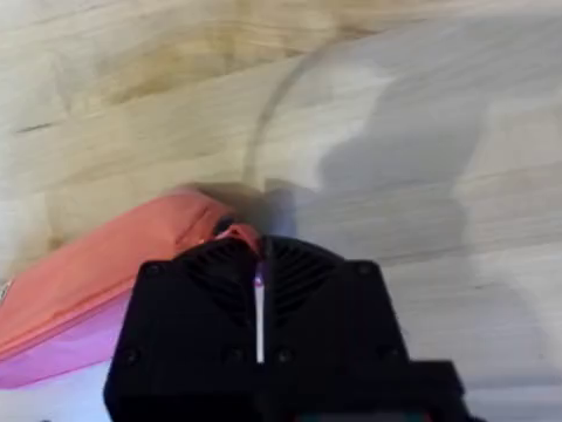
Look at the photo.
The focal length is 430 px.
Range to pixel 473,226? No need to be exact. 10 inches
What's the spatial distance between pixel 163,236 and pixel 481,320? No need to be exact. 8 inches
Distance of pixel 539,129 from the lens? No need to be exact. 10 inches
How far apart, point to point, are pixel 401,210 and pixel 539,129? No need to be exact. 3 inches
What's the camera's distance to pixel 86,66? No need to be exact. 11 inches
Pixel 401,210 further away than pixel 201,328? (yes/no) Yes
